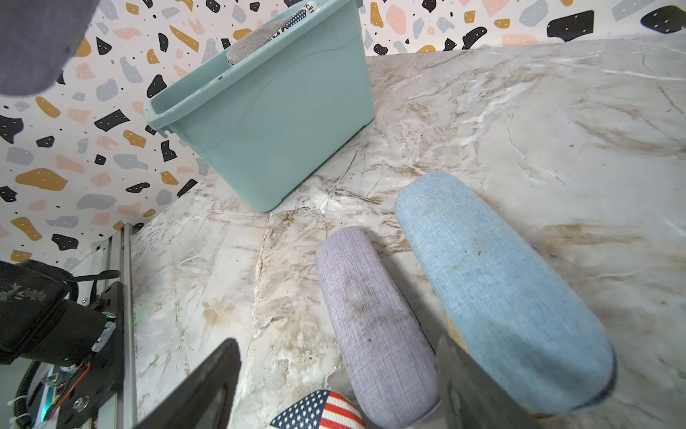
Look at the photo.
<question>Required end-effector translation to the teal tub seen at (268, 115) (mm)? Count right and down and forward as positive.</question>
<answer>[-90, -55, 258]</answer>
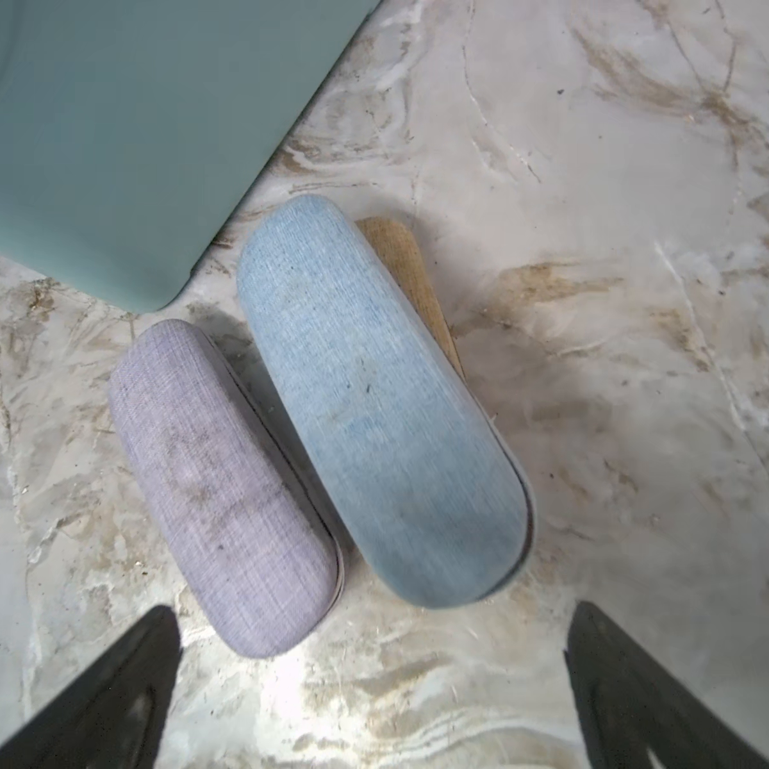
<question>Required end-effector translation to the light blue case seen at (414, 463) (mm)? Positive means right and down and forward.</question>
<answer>[12, -4, 51]</answer>
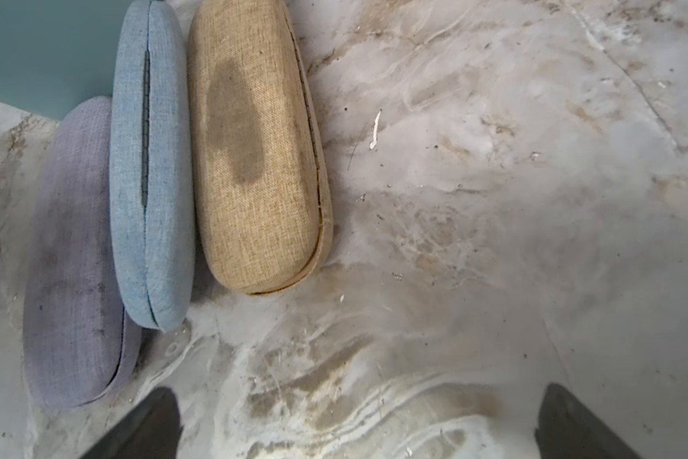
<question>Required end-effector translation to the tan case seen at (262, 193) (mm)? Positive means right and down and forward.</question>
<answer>[-43, -6, 89]</answer>
